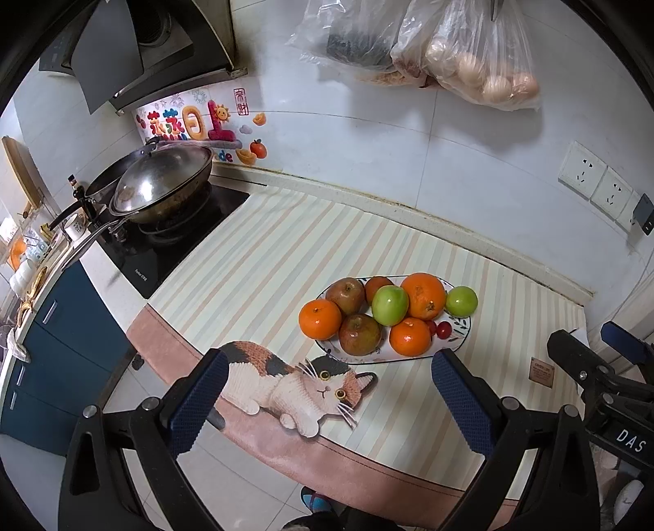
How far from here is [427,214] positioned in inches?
20.79

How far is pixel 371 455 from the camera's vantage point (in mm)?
293

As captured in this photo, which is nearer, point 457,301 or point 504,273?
point 457,301

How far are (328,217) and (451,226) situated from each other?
11.44 inches

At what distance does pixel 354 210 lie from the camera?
0.604 m

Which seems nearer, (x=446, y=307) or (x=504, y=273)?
(x=446, y=307)

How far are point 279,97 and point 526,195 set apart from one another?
56.6 cm

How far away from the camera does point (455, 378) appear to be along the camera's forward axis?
3.40 inches

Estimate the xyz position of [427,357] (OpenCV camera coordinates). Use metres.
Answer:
(0.164, 0.133, 0.380)

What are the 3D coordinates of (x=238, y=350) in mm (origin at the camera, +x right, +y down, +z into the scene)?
(-156, 125, 401)

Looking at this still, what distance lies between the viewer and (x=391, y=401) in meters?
0.343

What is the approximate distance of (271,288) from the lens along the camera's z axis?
1.561 ft

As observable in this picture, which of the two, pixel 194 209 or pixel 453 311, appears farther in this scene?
pixel 194 209

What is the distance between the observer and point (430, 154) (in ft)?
1.372

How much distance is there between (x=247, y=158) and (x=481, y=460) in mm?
901

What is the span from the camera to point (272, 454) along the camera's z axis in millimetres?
297

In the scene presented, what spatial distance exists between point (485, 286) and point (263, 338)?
0.455 metres

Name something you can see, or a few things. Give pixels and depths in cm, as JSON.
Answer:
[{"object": "lidded wok", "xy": [163, 183], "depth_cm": 45.0}, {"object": "oval white plate", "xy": [460, 341], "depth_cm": 36.6}]
